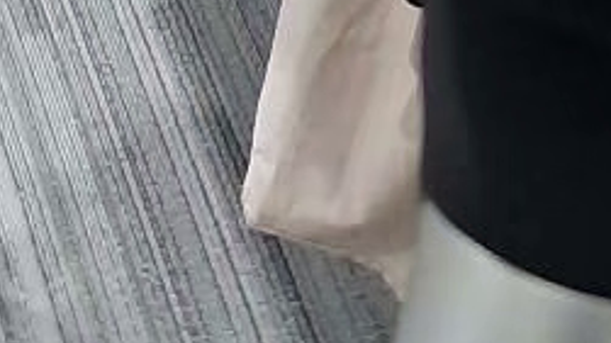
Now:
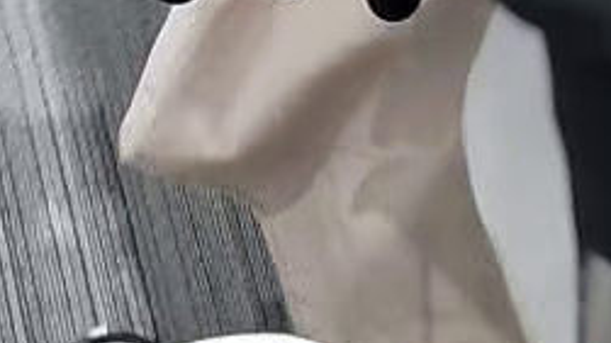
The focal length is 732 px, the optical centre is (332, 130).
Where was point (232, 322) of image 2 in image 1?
out of view
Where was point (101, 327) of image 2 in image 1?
out of view
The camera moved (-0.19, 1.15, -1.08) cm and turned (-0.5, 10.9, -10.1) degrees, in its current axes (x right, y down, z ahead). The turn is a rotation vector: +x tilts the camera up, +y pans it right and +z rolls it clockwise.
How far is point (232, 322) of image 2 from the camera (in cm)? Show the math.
In image 1: out of view, so can't triangulate
Depth ≈ 45.9 cm
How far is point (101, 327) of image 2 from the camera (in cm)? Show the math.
In image 1: out of view, so can't triangulate
Depth ≈ 44.0 cm
